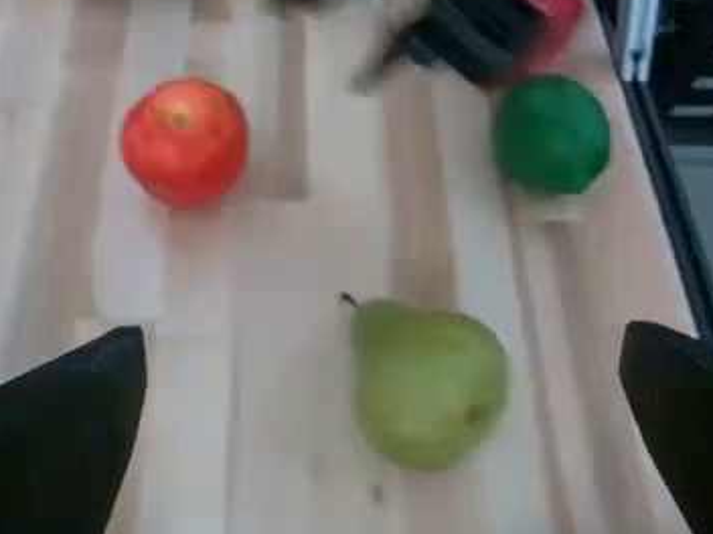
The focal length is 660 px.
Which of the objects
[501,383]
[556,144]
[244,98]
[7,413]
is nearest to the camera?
[7,413]

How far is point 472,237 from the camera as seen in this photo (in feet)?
1.365

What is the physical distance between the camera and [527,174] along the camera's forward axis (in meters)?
0.410

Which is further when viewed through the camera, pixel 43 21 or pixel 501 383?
pixel 43 21

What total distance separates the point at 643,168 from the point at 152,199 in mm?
327

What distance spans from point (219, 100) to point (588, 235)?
244mm

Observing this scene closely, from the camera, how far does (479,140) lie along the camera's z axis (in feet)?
1.481

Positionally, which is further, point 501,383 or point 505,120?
point 505,120

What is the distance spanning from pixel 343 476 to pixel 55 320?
18.3 centimetres

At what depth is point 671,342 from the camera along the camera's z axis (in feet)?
0.317

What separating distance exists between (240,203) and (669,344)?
1.119ft

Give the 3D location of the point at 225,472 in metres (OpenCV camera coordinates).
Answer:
(-0.068, 0.105, 0.338)

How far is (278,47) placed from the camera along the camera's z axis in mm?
475

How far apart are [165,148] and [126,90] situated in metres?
0.123

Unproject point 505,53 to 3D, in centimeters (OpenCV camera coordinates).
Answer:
(6.2, -9.0, 27.4)

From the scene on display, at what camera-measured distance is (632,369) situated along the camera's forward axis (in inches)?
4.20

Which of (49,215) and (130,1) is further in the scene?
(130,1)

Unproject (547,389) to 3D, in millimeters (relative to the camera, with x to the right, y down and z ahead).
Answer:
(106, 68, 375)

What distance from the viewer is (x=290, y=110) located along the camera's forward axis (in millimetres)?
449

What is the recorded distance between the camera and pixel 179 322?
37.2cm

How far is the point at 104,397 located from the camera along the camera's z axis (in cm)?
9.0

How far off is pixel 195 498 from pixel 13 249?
0.607ft

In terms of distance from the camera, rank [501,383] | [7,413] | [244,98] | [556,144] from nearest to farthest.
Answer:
[7,413], [501,383], [556,144], [244,98]
